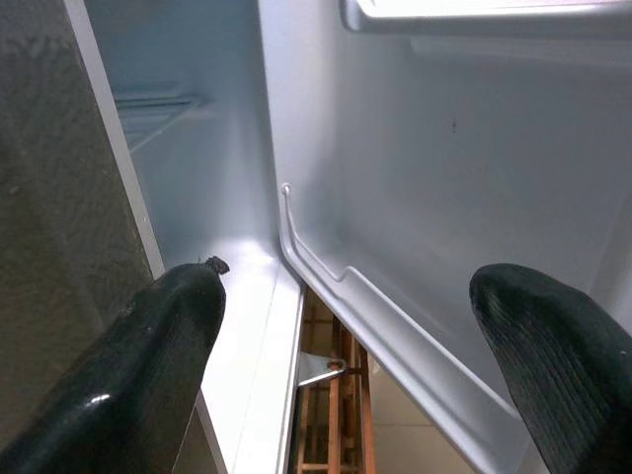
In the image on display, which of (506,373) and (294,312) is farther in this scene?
(294,312)

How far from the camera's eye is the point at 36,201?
0.09m

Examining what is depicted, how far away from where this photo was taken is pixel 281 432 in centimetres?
28.2

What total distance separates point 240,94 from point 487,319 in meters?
0.37

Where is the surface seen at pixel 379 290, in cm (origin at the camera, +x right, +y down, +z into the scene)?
(5.4, 4.7, 35.5)

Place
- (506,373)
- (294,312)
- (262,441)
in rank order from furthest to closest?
1. (294,312)
2. (262,441)
3. (506,373)

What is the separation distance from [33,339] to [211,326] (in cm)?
5.4

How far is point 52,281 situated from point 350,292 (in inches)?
11.61

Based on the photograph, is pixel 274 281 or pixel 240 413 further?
pixel 274 281

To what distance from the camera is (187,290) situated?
3.18 inches

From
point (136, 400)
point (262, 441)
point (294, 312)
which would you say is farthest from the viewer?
point (294, 312)

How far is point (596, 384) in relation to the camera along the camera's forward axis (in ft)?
0.20

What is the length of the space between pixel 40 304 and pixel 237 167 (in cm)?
35.2

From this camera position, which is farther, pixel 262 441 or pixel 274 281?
pixel 274 281

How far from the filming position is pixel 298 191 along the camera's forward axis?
447 millimetres

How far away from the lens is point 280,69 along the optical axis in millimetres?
385

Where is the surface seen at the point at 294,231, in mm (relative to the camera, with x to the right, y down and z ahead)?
(-27, -7, 461)

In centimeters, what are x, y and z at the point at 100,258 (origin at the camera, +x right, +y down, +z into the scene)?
(-5.7, 0.5, 10.6)

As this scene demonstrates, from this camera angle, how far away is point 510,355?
0.09 metres

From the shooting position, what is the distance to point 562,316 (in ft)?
0.23

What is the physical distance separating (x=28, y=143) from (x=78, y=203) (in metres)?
0.02

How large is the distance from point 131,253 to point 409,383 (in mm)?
235

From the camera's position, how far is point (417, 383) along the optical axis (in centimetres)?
28.0
